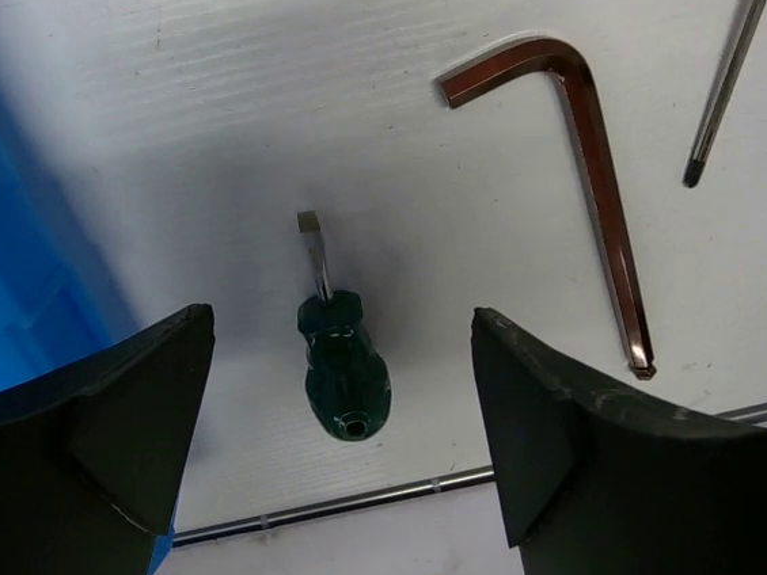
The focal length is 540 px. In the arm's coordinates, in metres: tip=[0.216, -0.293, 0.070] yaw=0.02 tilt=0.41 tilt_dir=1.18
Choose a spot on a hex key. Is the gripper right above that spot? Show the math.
Hex key: at (509, 63)
Spot straight below the gripper: (320, 231)
Error right in the image: about 0.061 m
Error up in the image: about 0.059 m
Image right, in the arm's axes = (cos(yaw), sin(yaw)) = (cos(0.02), sin(0.02)) = (1.000, 0.020)
Image up, in the arm's axes = (-sin(yaw), cos(yaw)) = (-0.020, 1.000)
Move = error right * image right + error up * image up = 0.061 * (1.000, 0.020) + 0.059 * (-0.020, 1.000) = (0.060, 0.060) m
Target = tip + move = (0.216, -0.293) + (0.060, 0.060) = (0.276, -0.233) m
Length of the move = sqrt(0.060^2 + 0.060^2) = 0.085 m
Lined up (within 0.02 m)? 0.085 >= 0.02, so no
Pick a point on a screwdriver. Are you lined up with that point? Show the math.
Screwdriver: at (346, 376)
Spot straight below the gripper: (320, 231)
Error right in the image: about 0.005 m
Error up in the image: about -0.047 m
Image right, in the arm's axes = (cos(yaw), sin(yaw)) = (cos(0.02), sin(0.02)) = (1.000, 0.020)
Image up, in the arm's axes = (-sin(yaw), cos(yaw)) = (-0.020, 1.000)
Move = error right * image right + error up * image up = 0.005 * (1.000, 0.020) + (-0.047) * (-0.020, 1.000) = (0.006, -0.047) m
Target = tip + move = (0.216, -0.293) + (0.006, -0.047) = (0.222, -0.340) m
Length of the move = sqrt(0.006^2 + (-0.047)^2) = 0.047 m
Lined up (within 0.02 m)? 0.047 >= 0.02, so no
